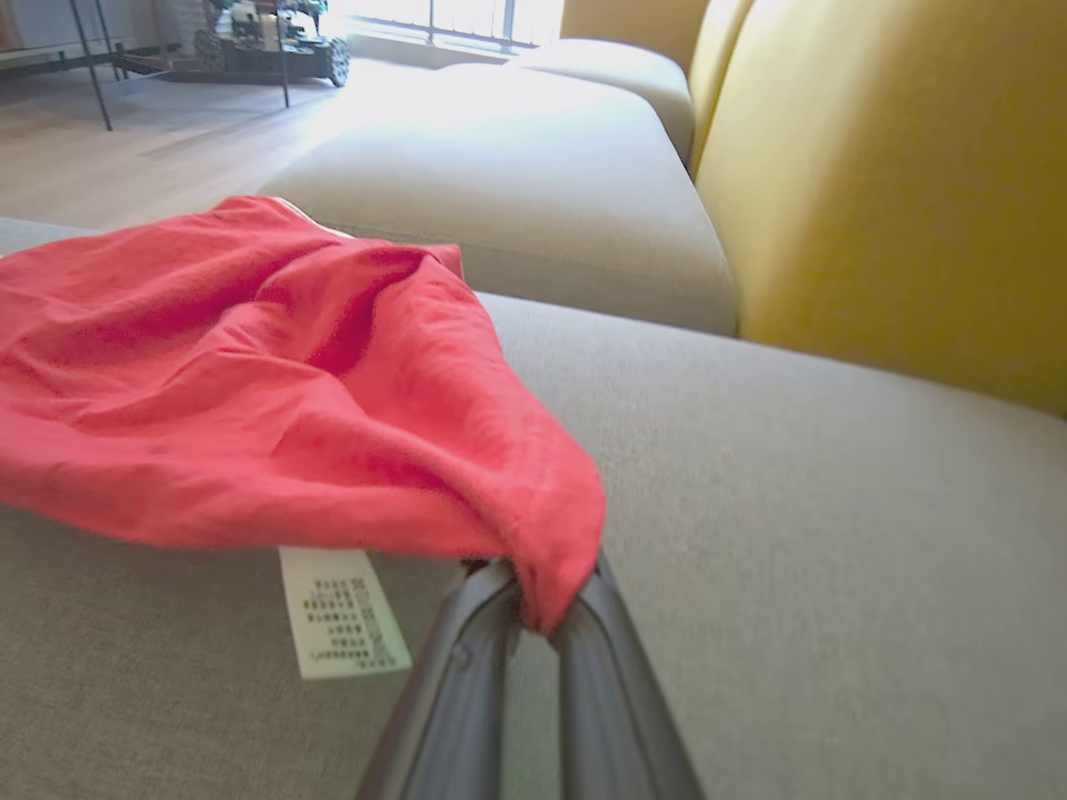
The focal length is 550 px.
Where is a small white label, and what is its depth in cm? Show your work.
Location: (349, 642)
Edge pixels: (289, 617), (385, 600)
Size in the image = √((385 − 289)² + (617 − 600)²) = 97 px
Physical size ≈ 3.3 cm
Depth = focal length × physical size / size in the image = 550 × 3.3 / 97 = 18.7 cm
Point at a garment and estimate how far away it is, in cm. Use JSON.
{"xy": [216, 379], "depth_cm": 19.5}
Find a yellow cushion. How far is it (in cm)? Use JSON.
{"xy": [966, 170], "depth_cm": 38.5}
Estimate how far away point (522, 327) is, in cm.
35.6
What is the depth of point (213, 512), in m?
0.144
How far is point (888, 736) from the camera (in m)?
0.175
